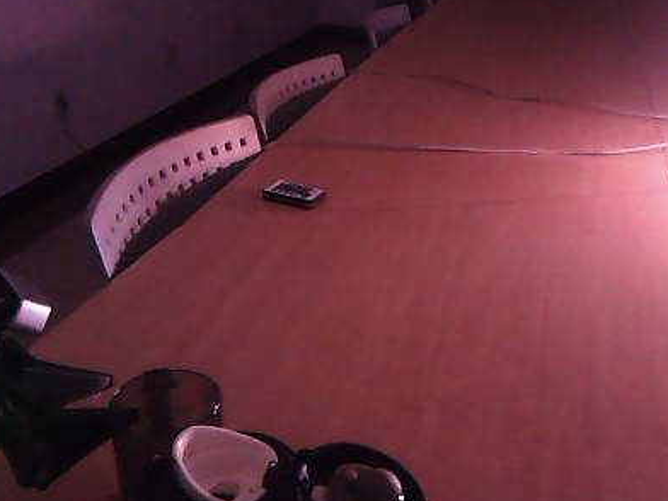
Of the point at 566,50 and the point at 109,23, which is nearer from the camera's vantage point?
the point at 566,50

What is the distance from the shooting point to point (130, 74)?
11.921 feet

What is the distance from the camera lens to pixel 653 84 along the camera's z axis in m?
1.833

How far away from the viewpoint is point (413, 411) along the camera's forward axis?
706 mm

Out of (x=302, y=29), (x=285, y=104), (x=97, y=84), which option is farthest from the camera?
(x=302, y=29)

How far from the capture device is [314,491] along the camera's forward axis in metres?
0.325

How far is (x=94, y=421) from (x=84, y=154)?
9.799ft

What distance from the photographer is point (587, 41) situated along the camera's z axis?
2294 millimetres

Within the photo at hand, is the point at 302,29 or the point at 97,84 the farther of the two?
the point at 302,29

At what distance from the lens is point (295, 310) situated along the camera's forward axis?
2.862 feet

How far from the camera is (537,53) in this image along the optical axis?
7.025ft

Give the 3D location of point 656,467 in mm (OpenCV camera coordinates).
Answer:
(269, 181, 636)

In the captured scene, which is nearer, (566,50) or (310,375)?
(310,375)

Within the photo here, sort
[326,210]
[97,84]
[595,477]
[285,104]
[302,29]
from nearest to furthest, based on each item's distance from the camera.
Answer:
[595,477], [326,210], [285,104], [97,84], [302,29]

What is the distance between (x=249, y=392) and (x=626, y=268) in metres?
0.520

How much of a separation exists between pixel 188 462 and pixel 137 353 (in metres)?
0.479

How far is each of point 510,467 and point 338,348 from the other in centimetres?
23.1

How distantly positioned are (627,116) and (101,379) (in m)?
1.314

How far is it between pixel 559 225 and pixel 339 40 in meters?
5.185

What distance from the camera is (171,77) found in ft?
13.061

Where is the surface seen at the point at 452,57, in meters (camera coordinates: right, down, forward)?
(0.322, -0.525, 2.091)

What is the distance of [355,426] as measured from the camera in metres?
0.689

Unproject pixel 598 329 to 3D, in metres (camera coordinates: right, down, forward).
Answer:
(0.290, 0.087, 0.836)
